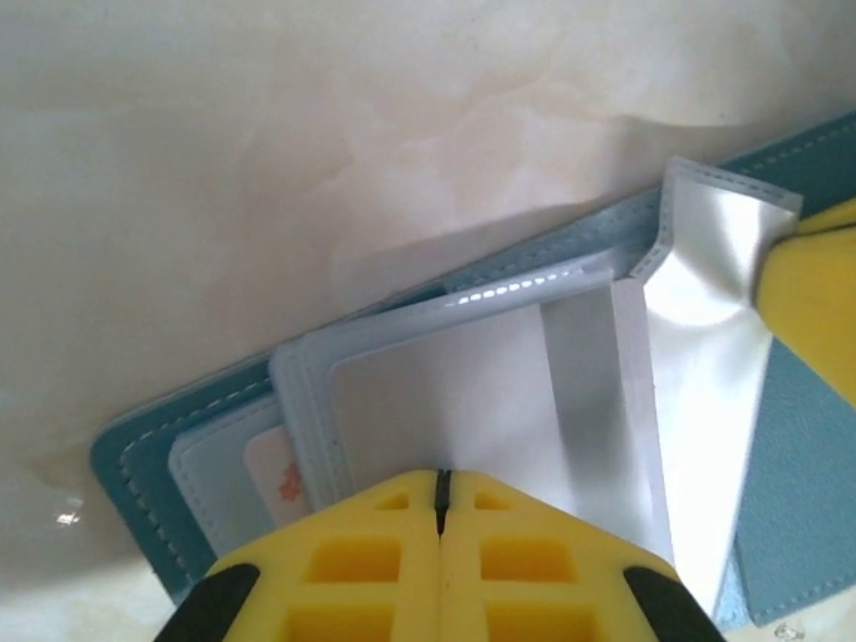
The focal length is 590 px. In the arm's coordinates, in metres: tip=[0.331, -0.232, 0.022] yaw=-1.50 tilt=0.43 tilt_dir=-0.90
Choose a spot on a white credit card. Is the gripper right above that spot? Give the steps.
White credit card: pixel (268, 455)
Going straight down, the gripper lands at: (417, 469)
Error right in the picture: about -0.025 m
Error up in the picture: about 0.009 m
Picture right, in the arm's axes = (cos(yaw), sin(yaw)) = (cos(-1.50), sin(-1.50)) = (0.071, -0.997)
Picture up, in the arm's axes = (-sin(yaw), cos(yaw)) = (0.997, 0.071)
Move = error right * picture right + error up * picture up = -0.025 * (0.071, -0.997) + 0.009 * (0.997, 0.071) = (0.007, 0.026) m
Goal = tip + move = (0.331, -0.232) + (0.007, 0.026) = (0.338, -0.206) m
Length of the move = sqrt(0.007^2 + 0.026^2) = 0.027 m
Lined up (within 0.02 m)? 0.027 >= 0.02, so no
